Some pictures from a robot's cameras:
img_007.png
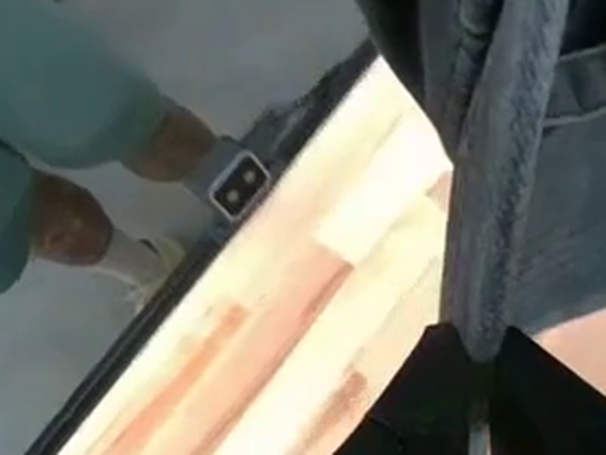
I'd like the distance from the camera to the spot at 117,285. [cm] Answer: 158.0 cm.
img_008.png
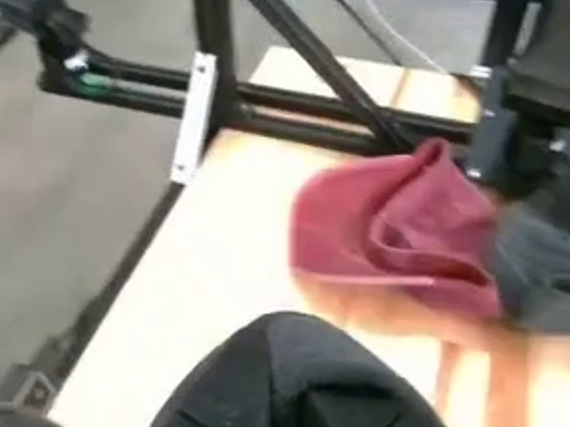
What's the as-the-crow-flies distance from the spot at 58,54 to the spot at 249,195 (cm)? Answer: 34.3 cm.
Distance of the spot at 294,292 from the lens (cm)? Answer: 65.9 cm.
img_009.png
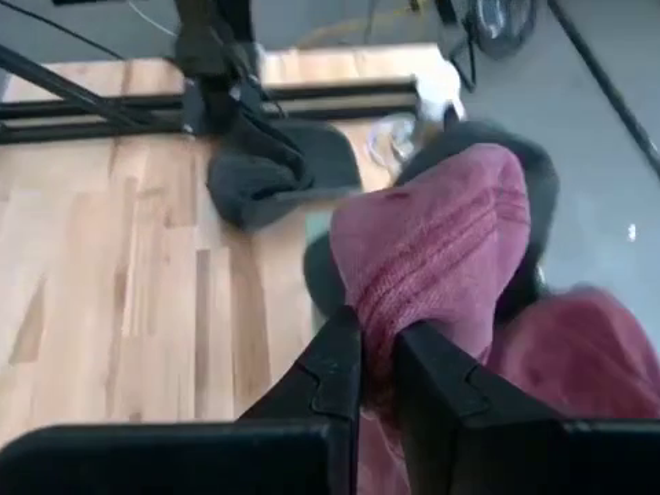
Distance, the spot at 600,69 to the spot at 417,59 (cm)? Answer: 193.9 cm.
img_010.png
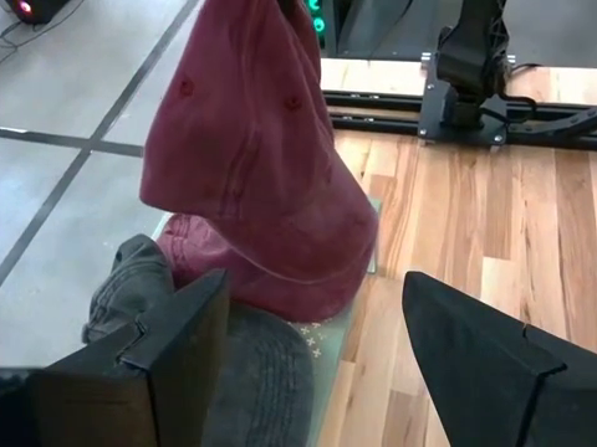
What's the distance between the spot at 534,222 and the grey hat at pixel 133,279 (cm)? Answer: 50.9 cm.
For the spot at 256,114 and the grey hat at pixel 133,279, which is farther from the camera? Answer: The grey hat at pixel 133,279.
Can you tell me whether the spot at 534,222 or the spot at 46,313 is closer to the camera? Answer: The spot at 534,222.
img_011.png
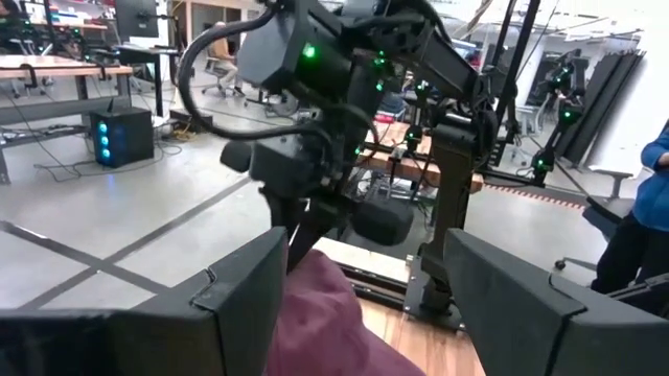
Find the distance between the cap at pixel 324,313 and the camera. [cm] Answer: 31.6 cm.
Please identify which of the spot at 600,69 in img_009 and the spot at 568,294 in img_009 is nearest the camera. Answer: The spot at 568,294 in img_009.
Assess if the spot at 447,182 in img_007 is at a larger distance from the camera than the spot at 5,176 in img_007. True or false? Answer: False.
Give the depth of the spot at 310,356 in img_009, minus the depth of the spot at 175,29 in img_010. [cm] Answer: -247.8 cm.
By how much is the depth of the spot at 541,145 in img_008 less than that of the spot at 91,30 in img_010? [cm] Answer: 200.8 cm.
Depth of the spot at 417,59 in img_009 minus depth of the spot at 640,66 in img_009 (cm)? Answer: -142.6 cm.
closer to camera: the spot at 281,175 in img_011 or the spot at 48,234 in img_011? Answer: The spot at 281,175 in img_011.
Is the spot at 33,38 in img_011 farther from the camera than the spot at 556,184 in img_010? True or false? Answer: True.
